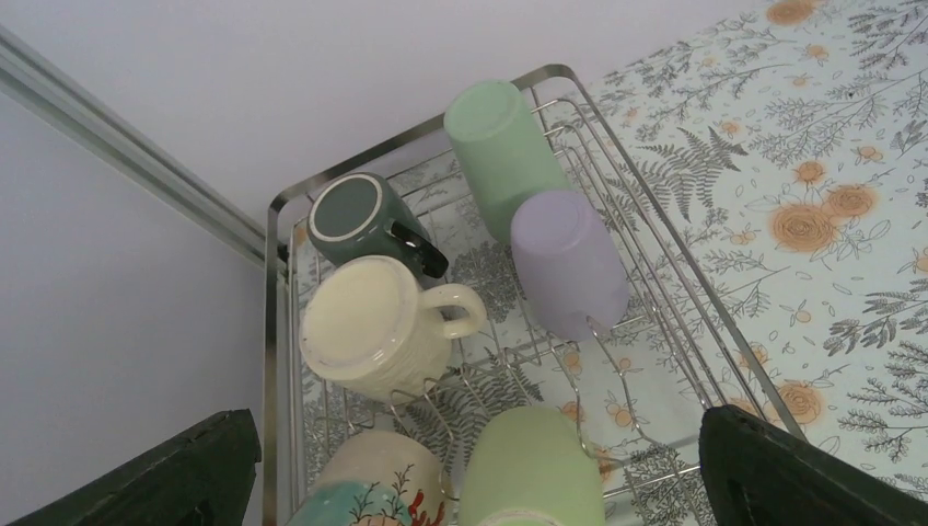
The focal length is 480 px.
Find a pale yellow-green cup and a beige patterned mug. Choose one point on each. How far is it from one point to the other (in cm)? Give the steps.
Pale yellow-green cup: at (531, 471), depth ≈ 23.4 cm
Beige patterned mug: at (378, 482), depth ≈ 27.5 cm
Difference in the image plane ≈ 8.7 cm
Depth difference = 27.5 - 23.4 = 4.1 cm
Distance = √(difference in the image plane² + depth difference²) = √(8.7² + 4.1²) = 9.6 cm
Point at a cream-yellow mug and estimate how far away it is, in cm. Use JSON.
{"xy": [367, 329], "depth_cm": 33.9}
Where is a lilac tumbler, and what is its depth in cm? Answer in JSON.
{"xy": [569, 263], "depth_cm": 29.8}
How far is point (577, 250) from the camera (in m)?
0.293
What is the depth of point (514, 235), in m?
0.308
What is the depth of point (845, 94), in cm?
41.9
